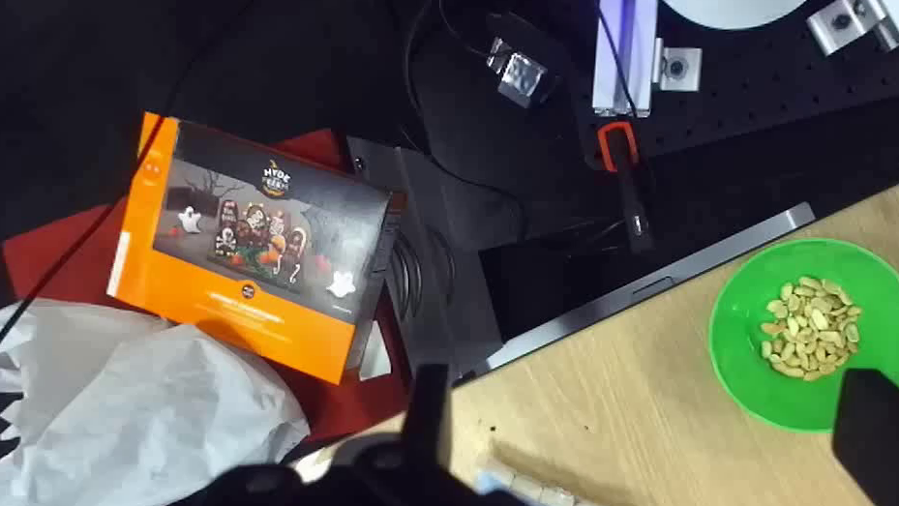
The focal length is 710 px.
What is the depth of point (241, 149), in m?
0.880
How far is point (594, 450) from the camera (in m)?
0.683
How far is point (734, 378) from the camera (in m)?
0.602
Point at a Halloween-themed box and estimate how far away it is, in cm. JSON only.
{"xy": [256, 230], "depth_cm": 88.6}
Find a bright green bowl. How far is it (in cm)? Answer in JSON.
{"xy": [790, 401], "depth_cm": 60.8}
